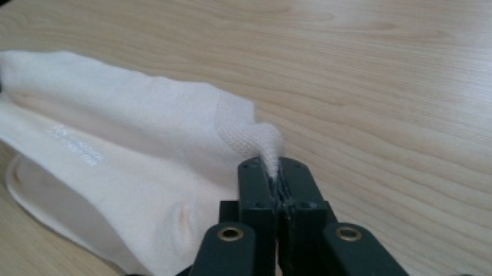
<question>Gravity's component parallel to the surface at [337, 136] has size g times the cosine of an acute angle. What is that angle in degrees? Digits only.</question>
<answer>90</answer>
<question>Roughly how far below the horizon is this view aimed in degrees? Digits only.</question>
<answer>48</answer>
